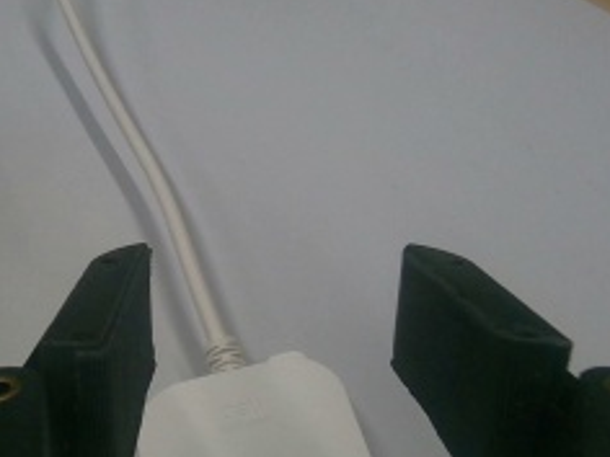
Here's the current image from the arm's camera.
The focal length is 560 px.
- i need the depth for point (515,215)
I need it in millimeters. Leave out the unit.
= 275
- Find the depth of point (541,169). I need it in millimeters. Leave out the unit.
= 295
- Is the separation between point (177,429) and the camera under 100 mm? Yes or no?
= No
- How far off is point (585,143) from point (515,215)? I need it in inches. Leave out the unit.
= 2.6
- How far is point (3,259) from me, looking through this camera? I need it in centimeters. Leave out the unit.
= 23.0
